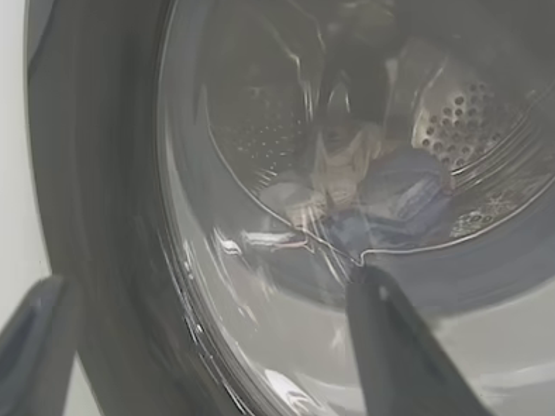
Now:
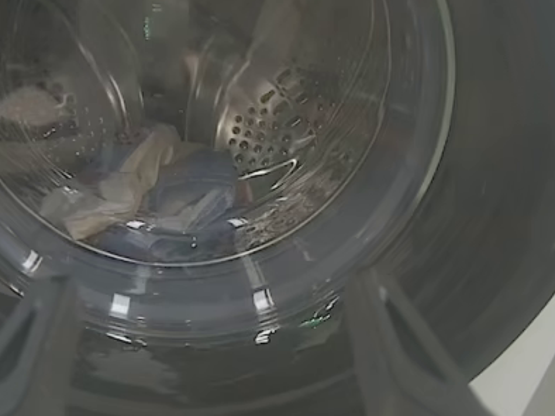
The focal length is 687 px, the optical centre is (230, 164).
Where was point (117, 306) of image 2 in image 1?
[337, 275]
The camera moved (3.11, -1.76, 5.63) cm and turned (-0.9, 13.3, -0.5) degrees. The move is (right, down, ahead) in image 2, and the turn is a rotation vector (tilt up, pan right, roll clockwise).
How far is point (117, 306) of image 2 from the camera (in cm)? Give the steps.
Same point in image 1: (337, 275)
Lens distortion: small
Corrected for the turn = (337, 275) rotated by (0.9, -13.3, 0.5) degrees = (176, 263)
Disparity in x = 176 - 117 = 59 px
Pixels from centre = 176 - 230 = -54 px
Depth = (focal length * move right - pixels from centre * move ahead) / disparity = (687 * 3.11 - (-54) * 5.63) / 59 = (2136.57 - (-304.02)) / 59 = 2440.59 / 59 = 41.4 cm
